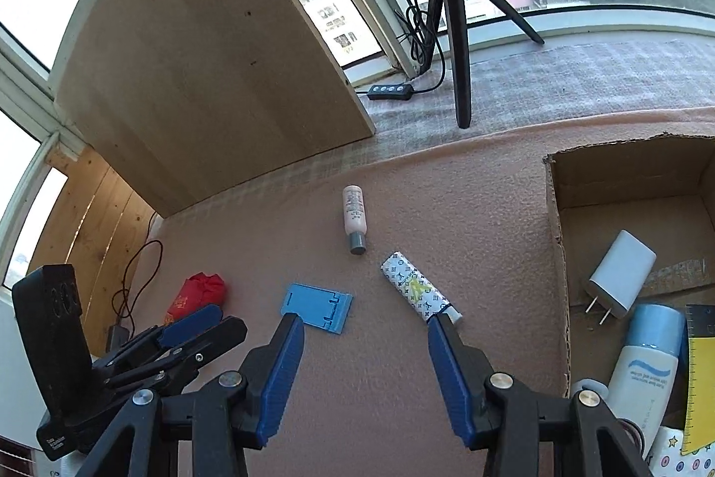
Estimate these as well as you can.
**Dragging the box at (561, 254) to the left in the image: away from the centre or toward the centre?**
toward the centre

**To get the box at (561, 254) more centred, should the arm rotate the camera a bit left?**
no

